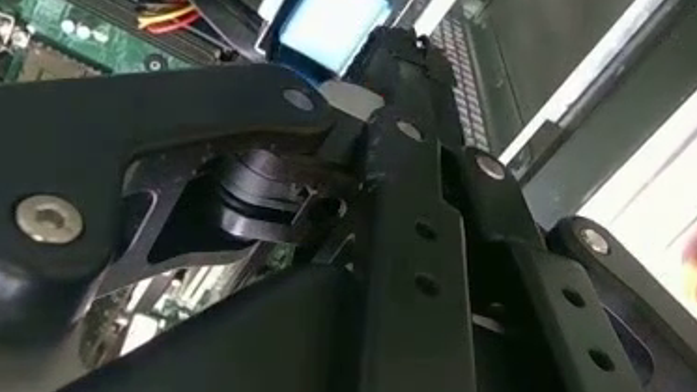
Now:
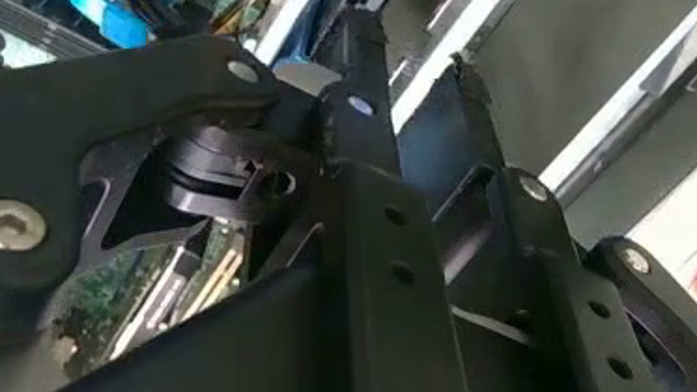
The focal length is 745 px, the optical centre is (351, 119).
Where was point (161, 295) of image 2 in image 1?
hidden
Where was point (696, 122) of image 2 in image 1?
out of view
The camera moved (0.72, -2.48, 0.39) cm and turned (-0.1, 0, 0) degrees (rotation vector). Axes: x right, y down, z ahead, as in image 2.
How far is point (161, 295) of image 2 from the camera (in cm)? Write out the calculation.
Match in image 1: hidden, so can't triangulate
Depth by eye ≈ 33.4 cm
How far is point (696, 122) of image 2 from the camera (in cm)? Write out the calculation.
Match in image 1: out of view, so can't triangulate
Depth by eye ≈ 17.5 cm
